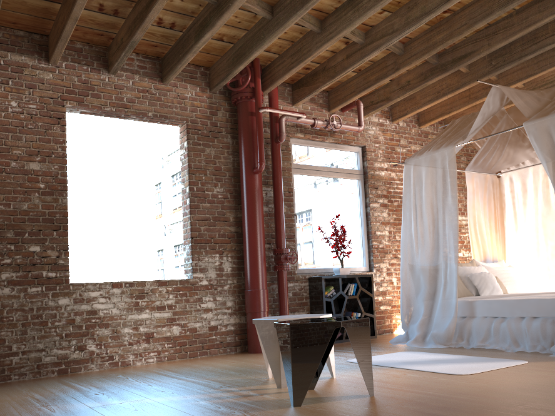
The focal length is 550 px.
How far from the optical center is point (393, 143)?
8206 millimetres

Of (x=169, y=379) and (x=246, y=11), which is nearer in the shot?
(x=169, y=379)

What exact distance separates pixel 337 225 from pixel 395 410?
4.71 meters

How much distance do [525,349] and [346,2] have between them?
370cm

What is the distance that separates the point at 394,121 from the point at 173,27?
372 cm

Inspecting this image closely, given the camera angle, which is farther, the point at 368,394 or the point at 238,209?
the point at 238,209

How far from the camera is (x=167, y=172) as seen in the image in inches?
1439

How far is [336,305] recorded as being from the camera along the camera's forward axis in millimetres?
7011

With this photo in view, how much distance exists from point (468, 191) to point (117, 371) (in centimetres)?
468

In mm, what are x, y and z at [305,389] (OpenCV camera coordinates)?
(165, 1066, 3174)

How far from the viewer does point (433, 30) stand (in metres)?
6.07

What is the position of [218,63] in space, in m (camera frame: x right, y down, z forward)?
(-0.68, -1.65, 6.54)

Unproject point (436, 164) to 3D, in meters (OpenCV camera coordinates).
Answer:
(1.73, -0.48, 5.98)

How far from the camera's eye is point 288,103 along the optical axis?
7289mm

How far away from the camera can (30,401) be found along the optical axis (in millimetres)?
3952

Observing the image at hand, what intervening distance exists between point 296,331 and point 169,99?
3968 millimetres

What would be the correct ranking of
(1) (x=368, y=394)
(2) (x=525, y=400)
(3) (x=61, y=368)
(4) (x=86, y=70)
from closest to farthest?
(2) (x=525, y=400) → (1) (x=368, y=394) → (3) (x=61, y=368) → (4) (x=86, y=70)

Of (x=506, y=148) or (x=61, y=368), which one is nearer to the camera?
(x=61, y=368)

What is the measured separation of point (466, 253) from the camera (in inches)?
343

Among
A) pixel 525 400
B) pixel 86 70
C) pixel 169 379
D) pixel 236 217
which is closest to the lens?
pixel 525 400

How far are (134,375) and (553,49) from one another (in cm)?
604

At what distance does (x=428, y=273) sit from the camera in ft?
19.5

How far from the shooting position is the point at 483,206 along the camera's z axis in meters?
7.14
